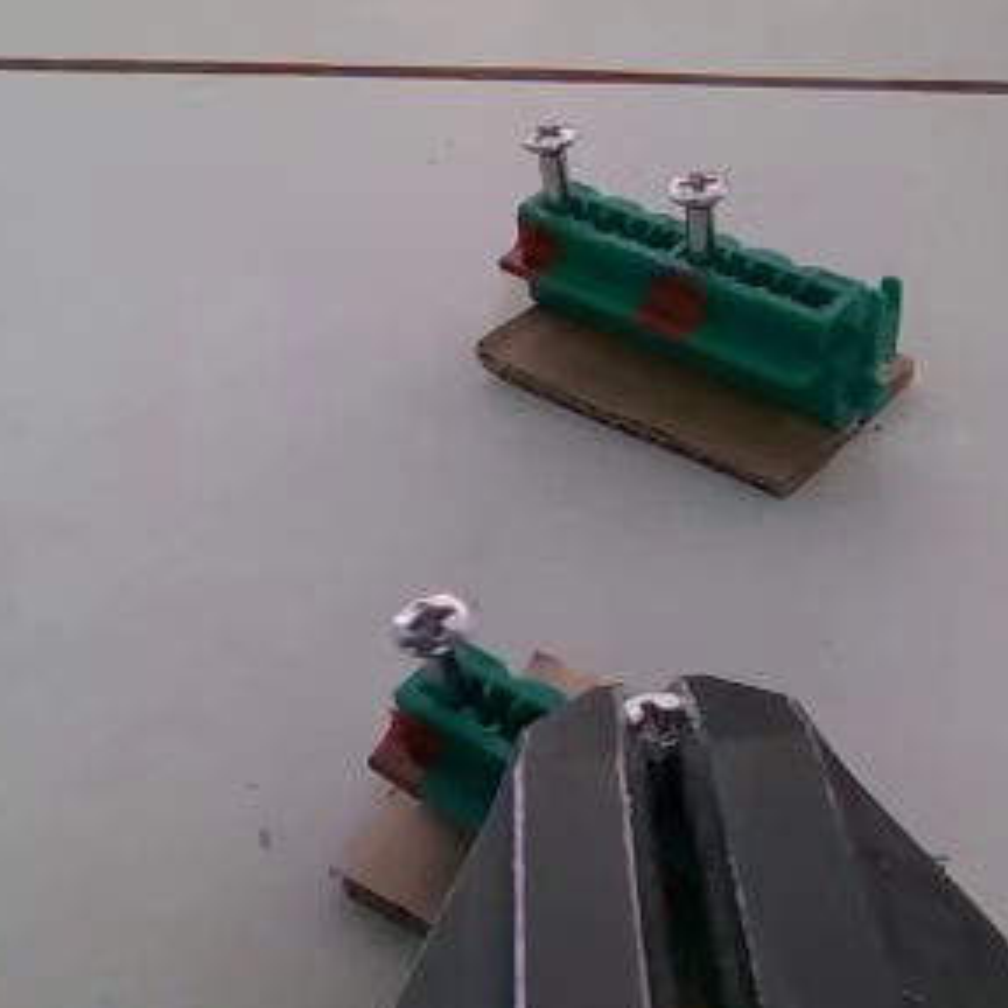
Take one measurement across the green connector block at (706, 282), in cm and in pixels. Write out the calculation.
Real size ~ 1.5 cm
Edge pixels: (685, 358), (721, 234)
Apparent size = sqrt((721 - 685)**2 + (358 - 234)**2) = 129 px
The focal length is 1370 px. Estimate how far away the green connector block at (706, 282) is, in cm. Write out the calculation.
Distance from the camera = focal length * real size / apparent size = 1370 * 1.5 / 129 = 15.9 cm
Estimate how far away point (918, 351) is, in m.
0.17
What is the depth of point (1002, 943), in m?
0.07
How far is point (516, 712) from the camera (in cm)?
11.4
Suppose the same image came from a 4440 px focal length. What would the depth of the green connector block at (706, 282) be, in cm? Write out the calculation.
Distance from the camera = focal length * real size / apparent size = 4440 * 1.5 / 129 = 51.6 cm
